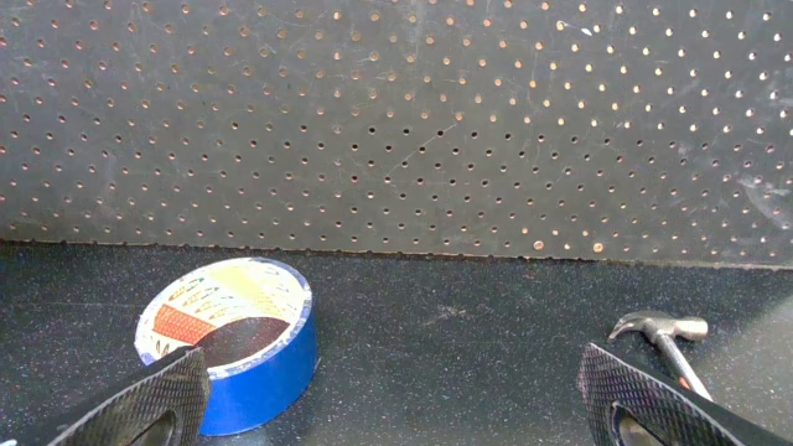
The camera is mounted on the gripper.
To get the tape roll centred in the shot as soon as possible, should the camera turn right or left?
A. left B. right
A
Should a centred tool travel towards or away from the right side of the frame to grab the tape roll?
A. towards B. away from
B
